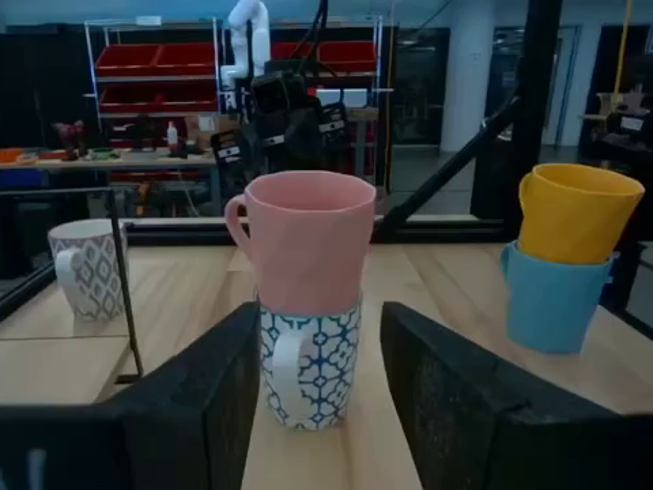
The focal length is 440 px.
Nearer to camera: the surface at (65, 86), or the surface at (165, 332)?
The surface at (165, 332).
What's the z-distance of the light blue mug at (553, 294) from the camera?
43.5 cm.
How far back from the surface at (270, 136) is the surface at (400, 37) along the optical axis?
420.7 cm.
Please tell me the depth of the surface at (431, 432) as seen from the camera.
8.1 cm.
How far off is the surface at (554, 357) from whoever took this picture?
45.4 cm.
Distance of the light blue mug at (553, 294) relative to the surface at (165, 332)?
39.9 cm.
